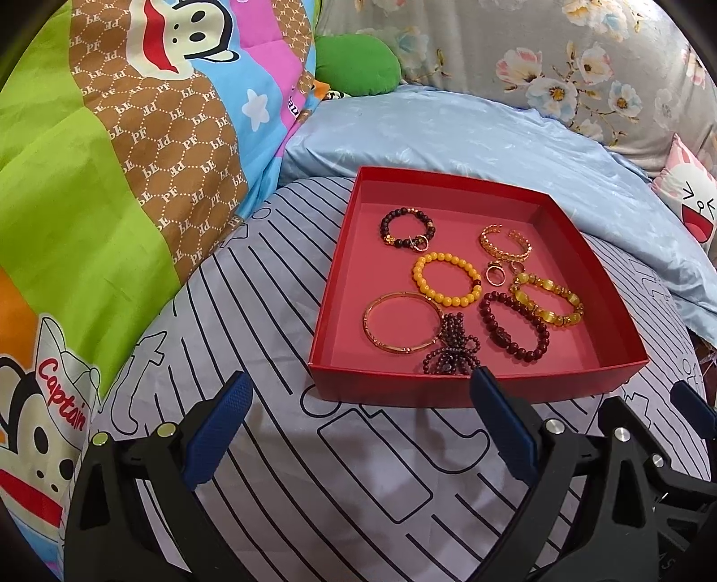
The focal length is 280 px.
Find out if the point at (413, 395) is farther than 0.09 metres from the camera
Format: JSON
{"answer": true}
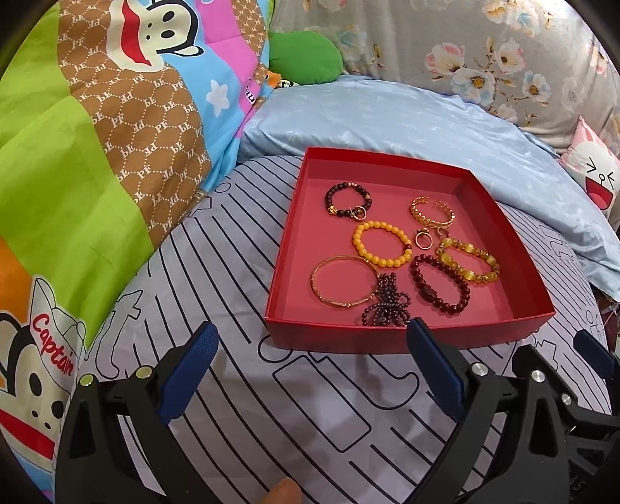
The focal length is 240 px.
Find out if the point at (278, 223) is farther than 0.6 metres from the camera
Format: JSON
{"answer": false}
